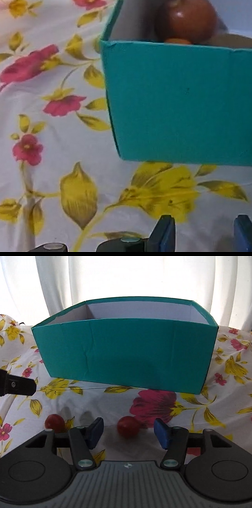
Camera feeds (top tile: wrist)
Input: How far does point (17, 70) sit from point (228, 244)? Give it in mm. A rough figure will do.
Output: 287 millimeters
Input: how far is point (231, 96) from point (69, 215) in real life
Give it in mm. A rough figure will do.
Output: 142 millimeters
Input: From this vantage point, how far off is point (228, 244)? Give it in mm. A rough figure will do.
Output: 220 millimeters
